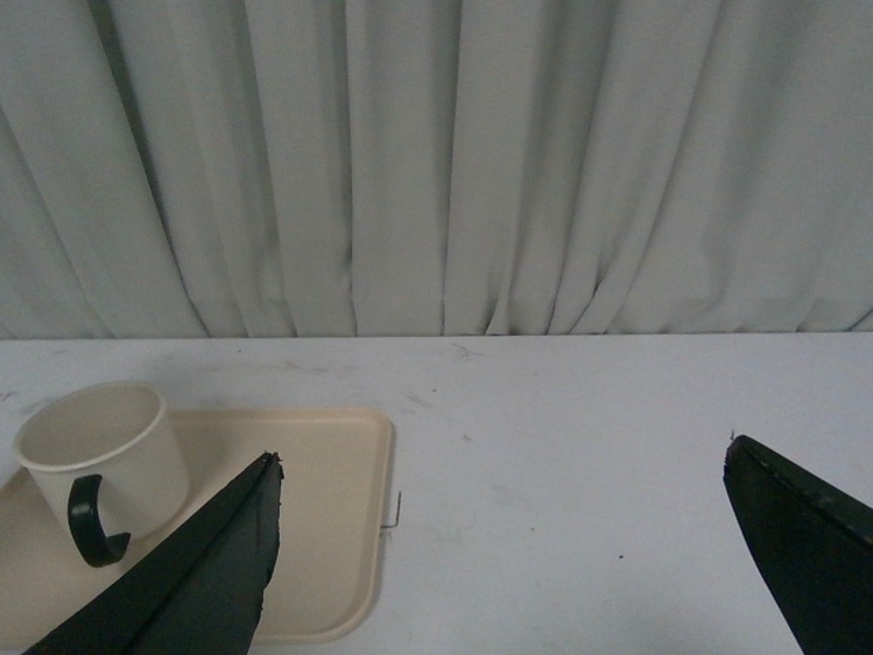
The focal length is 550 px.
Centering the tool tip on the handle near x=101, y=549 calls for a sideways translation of 0.215 metres to the left.
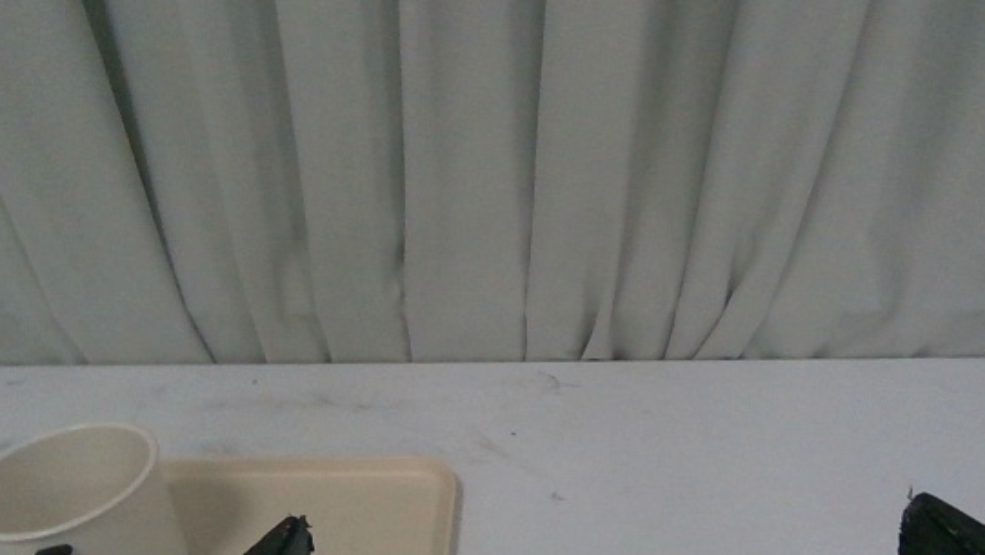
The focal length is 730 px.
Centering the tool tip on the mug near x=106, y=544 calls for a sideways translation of 0.216 metres to the left.
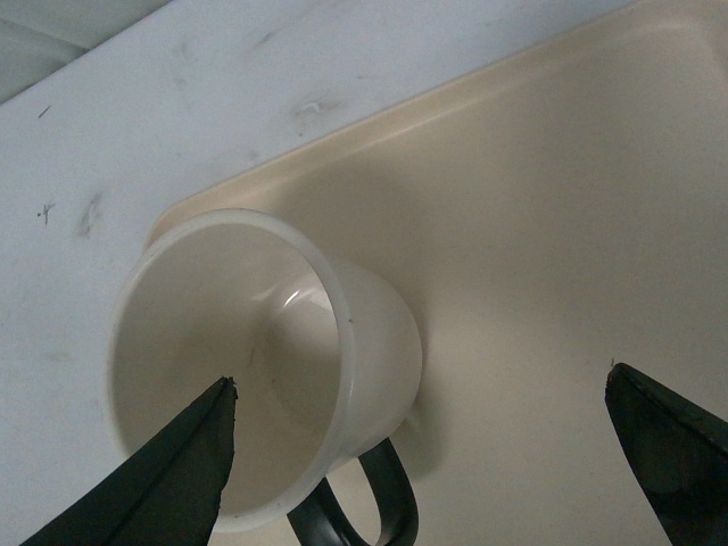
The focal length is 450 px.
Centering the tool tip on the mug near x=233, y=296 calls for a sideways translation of 0.068 metres to the left.
